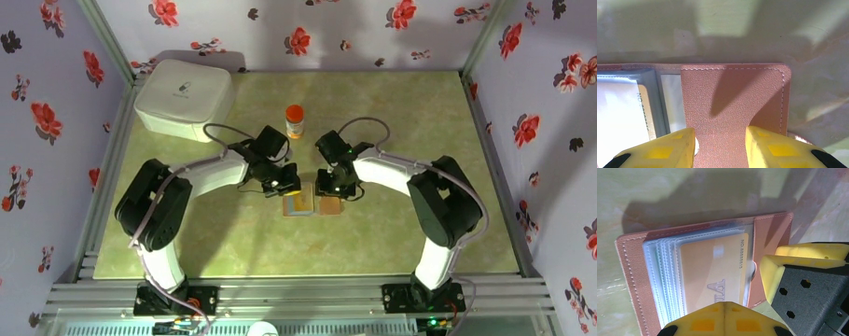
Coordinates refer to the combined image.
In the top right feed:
To line up on the card at pixel <646, 109>, the camera view shows the gripper should go up.
To line up with the card at pixel <646, 109>, the gripper must shift left.
The camera is separated from the card at pixel <646, 109> by 4 in.
